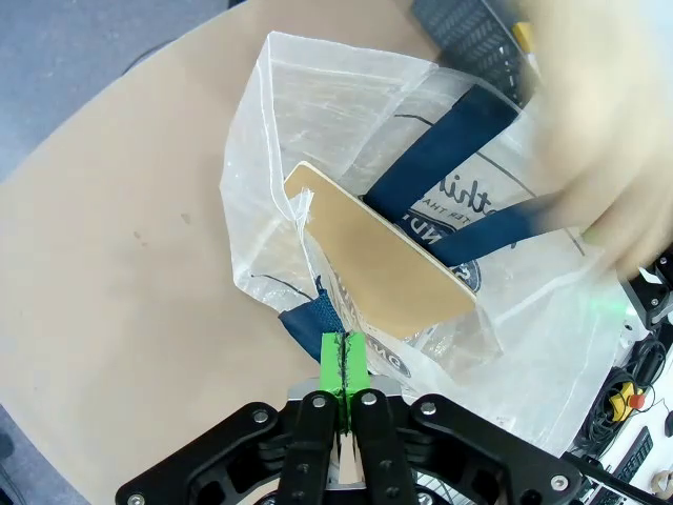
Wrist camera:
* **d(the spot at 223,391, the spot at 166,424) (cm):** 8.6
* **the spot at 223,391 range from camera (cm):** 41.1
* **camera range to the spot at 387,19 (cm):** 43.4
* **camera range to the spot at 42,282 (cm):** 35.1
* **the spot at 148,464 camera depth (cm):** 39.1
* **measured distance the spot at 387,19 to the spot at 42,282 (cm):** 54.2
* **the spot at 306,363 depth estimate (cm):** 43.2
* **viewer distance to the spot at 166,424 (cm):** 39.5
